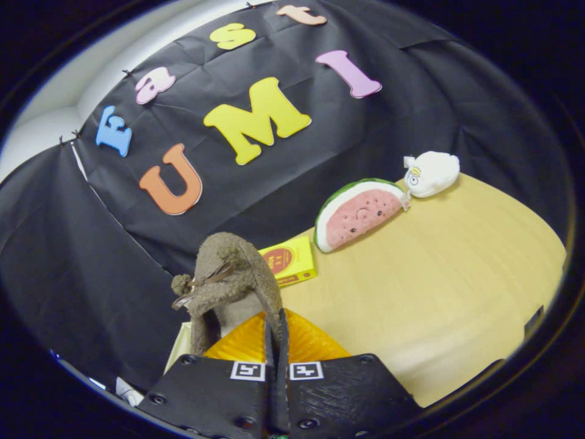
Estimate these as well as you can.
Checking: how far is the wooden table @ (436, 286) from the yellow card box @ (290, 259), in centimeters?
approx. 41.5cm

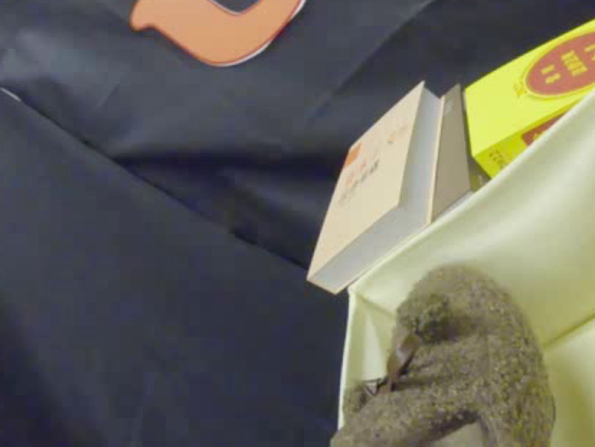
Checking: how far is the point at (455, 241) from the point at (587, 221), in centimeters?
approx. 7.4cm

